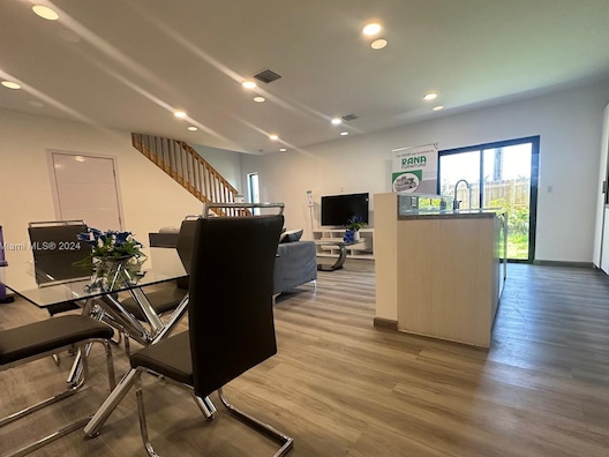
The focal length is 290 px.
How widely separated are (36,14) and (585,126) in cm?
641

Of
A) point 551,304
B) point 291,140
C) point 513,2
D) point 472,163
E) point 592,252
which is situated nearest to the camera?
point 513,2

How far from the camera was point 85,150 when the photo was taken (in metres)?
4.95

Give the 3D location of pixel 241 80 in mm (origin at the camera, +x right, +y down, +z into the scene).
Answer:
(-743, -1720, 3546)

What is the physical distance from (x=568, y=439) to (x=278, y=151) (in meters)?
7.41

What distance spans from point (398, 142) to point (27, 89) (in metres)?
5.77

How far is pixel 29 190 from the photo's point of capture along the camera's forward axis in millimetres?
4308

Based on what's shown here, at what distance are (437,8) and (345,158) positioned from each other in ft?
14.2

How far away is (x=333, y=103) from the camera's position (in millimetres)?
4436

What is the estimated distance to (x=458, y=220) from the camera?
208 cm

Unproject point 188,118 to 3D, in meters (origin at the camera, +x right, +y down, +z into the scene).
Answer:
(-1.90, -1.77, 4.87)

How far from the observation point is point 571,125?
14.6 ft

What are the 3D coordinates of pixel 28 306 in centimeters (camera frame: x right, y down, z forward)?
(-351, 101, 361)

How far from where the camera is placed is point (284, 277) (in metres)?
3.32

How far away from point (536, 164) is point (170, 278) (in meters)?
5.56

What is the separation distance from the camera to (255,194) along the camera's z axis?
29.1 ft

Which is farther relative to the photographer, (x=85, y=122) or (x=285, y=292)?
(x=85, y=122)

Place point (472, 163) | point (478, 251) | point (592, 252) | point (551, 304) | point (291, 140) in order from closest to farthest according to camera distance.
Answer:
point (478, 251) → point (551, 304) → point (592, 252) → point (472, 163) → point (291, 140)

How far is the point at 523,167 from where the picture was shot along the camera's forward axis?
4.89 metres

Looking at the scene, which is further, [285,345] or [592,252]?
[592,252]

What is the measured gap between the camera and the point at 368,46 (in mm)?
2958

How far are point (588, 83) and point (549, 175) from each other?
4.15 ft

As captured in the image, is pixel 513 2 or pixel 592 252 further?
pixel 592 252
